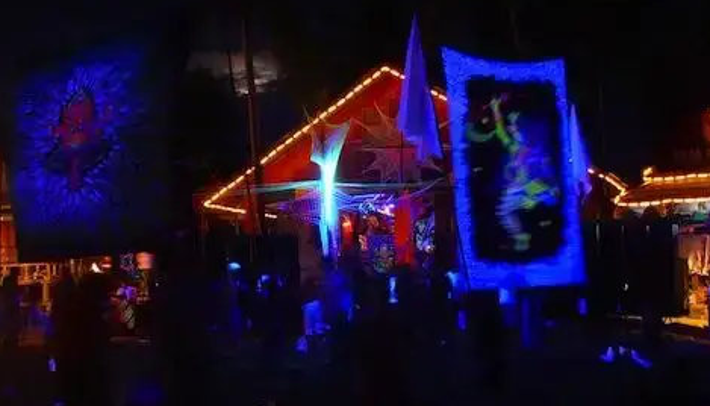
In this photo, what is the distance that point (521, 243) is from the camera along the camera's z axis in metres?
11.7

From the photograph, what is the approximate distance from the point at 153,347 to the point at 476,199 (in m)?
4.53

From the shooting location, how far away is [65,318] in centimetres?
946

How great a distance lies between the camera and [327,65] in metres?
36.3

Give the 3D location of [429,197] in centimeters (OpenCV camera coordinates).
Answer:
(190, -13, 2665)

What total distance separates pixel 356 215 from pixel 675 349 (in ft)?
39.2

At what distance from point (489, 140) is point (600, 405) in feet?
10.5

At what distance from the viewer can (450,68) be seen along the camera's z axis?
39.4 ft

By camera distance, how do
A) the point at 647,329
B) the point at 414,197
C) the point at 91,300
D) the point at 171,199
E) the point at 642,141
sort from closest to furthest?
the point at 171,199, the point at 91,300, the point at 647,329, the point at 414,197, the point at 642,141

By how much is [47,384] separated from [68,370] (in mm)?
4025

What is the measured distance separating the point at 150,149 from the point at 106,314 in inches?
114

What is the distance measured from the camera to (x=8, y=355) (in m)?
13.4

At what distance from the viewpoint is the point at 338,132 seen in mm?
22163

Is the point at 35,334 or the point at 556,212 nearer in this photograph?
the point at 556,212

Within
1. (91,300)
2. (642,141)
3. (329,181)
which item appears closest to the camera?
(91,300)

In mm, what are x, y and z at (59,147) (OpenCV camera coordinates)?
(-2119, -397, 7407)

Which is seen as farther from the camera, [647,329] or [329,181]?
[329,181]

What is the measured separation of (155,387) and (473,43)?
21770 mm

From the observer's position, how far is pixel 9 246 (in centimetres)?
2940

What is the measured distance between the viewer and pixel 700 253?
24.7 metres

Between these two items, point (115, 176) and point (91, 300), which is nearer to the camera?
point (115, 176)

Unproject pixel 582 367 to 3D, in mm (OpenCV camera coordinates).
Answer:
(3220, 2331, 14760)

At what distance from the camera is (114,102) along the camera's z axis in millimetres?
7214
